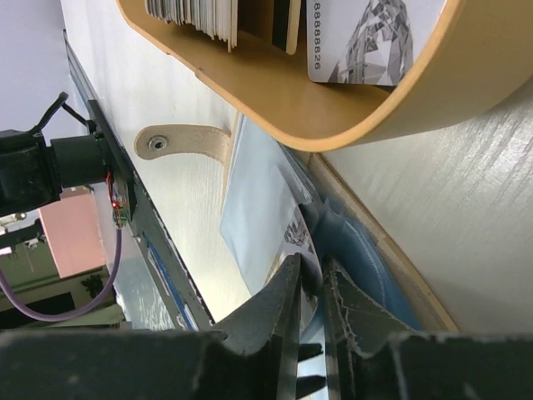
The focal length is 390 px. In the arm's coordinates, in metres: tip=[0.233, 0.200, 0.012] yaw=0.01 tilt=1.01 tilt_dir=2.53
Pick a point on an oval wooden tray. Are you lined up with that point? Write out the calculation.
Oval wooden tray: at (496, 38)
Going straight down, the gripper lands at: (331, 254)
Gap right in the image ≈ 0.075 m
Gap up in the image ≈ 0.074 m
Image right, in the arm's axes = (cos(yaw), sin(yaw)) = (cos(0.01), sin(0.01)) = (1.000, 0.010)
Image up, in the arm's axes = (-sin(yaw), cos(yaw)) = (-0.010, 1.000)
Move = gap right × image right + gap up × image up = 0.075 × (1.000, 0.010) + 0.074 × (-0.010, 1.000) = (0.074, 0.075) m
New position = tip + move = (0.233, 0.200) + (0.074, 0.075) = (0.307, 0.275) m
Length of the move = √(0.074² + 0.075²) = 0.105 m
Lined up (within 0.02 m)? 0.105 ≥ 0.02, so no
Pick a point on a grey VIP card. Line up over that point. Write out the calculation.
Grey VIP card: at (366, 33)
Going straight down, the gripper lands at: (331, 254)
Gap right in the image ≈ 0.031 m
Gap up in the image ≈ 0.078 m
Image right, in the arm's axes = (cos(yaw), sin(yaw)) = (cos(0.01), sin(0.01)) = (1.000, 0.010)
Image up, in the arm's axes = (-sin(yaw), cos(yaw)) = (-0.010, 1.000)
Move = gap right × image right + gap up × image up = 0.031 × (1.000, 0.010) + 0.078 × (-0.010, 1.000) = (0.030, 0.078) m
New position = tip + move = (0.233, 0.200) + (0.030, 0.078) = (0.263, 0.278) m
Length of the move = √(0.030² + 0.078²) = 0.084 m
Lined up already (within 0.02 m)? 0.084 ≥ 0.02, so no
